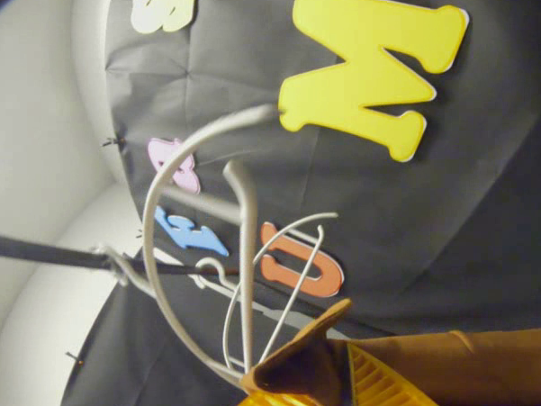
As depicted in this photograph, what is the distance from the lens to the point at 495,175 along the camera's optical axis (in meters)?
0.41

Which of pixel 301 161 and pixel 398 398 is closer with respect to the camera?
pixel 398 398

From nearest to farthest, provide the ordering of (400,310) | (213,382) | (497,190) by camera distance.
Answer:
1. (497,190)
2. (400,310)
3. (213,382)

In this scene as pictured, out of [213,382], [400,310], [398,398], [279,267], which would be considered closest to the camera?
[398,398]

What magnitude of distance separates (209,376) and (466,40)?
1.60m

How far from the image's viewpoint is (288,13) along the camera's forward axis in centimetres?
42.8

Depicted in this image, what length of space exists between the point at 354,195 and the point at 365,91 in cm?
25.6

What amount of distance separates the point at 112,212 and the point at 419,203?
7.180 feet

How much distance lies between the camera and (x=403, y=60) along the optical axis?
1.229 feet

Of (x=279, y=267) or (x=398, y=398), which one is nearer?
(x=398, y=398)

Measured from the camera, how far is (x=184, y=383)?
1100 mm

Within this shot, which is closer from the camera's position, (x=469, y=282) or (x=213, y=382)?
(x=469, y=282)

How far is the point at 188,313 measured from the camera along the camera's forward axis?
113.0 centimetres

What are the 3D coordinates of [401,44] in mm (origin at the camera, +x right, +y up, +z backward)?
(186, 293, -358)

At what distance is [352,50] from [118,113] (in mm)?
870

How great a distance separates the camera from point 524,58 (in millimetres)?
256

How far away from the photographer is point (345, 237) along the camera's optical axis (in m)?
0.68

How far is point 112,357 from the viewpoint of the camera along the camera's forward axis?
1100mm

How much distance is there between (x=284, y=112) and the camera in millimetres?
562

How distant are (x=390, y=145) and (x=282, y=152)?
24.0 centimetres

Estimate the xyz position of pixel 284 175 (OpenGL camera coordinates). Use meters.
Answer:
(0.032, 0.073, -0.668)

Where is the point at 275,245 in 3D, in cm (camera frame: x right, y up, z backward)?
(1.4, -13.9, -83.2)

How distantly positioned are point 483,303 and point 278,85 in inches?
31.41
